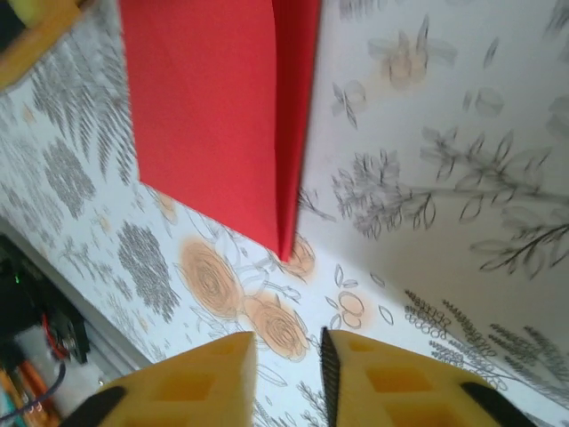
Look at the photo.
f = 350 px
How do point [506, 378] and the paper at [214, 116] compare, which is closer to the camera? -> Point [506, 378]
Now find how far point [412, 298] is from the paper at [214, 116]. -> Approximately 8.7 cm
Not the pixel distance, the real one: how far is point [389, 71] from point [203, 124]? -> Approximately 6.9 cm
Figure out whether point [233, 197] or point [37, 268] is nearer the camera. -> Point [233, 197]
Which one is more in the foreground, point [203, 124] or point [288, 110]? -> Point [288, 110]
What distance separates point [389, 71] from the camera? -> Approximately 8.2 cm
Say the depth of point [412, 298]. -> Approximately 9.9 cm
